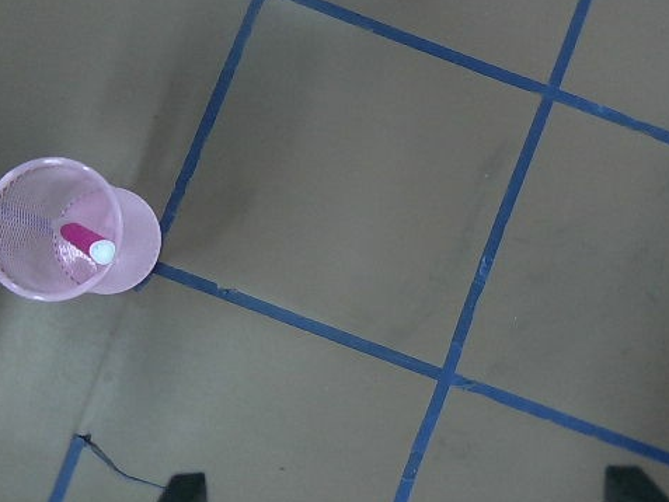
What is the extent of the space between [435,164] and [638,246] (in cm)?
17.2

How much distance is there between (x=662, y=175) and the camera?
1.670 feet

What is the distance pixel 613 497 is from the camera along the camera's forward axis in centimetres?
13.8

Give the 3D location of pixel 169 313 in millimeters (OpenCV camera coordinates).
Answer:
(-128, 48, 511)

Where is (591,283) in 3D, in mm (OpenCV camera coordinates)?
(201, 26, 506)

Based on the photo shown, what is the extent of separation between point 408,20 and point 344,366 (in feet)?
0.915

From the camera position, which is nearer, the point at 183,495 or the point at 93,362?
the point at 183,495

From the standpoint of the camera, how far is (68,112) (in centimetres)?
52.0

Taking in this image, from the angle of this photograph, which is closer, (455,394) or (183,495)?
(183,495)

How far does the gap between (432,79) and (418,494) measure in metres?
0.324

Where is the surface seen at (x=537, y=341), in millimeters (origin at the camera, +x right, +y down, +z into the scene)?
(159, 71, 505)

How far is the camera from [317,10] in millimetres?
520

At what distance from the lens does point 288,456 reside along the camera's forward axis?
0.504 meters

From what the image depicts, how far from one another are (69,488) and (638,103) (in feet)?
1.763

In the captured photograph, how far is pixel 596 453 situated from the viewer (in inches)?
19.67

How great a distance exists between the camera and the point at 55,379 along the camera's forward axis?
0.510 metres

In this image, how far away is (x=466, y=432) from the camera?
19.78 inches

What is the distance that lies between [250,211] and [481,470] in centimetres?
27.0

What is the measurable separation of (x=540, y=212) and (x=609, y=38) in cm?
15.1

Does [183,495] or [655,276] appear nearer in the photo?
[183,495]

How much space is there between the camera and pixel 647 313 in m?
0.504
